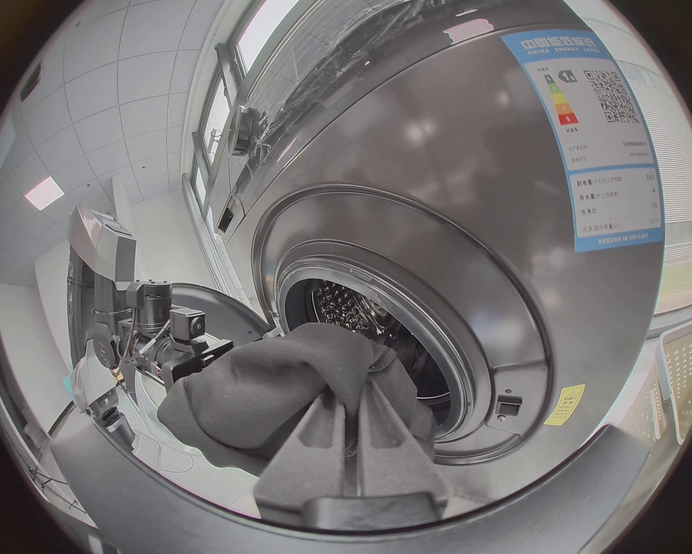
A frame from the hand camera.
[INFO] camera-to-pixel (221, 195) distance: 27.1 cm
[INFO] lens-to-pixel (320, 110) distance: 10.4 cm
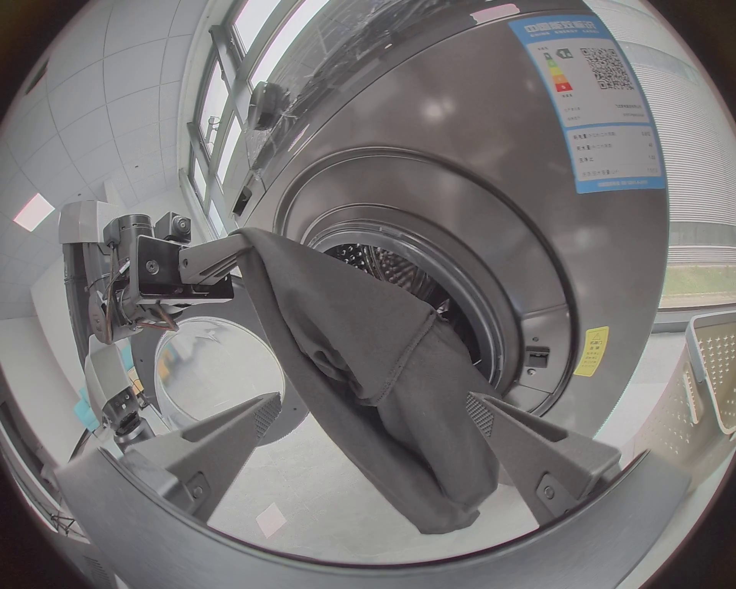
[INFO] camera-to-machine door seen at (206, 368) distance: 32.6 cm
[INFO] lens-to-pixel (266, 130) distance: 17.3 cm
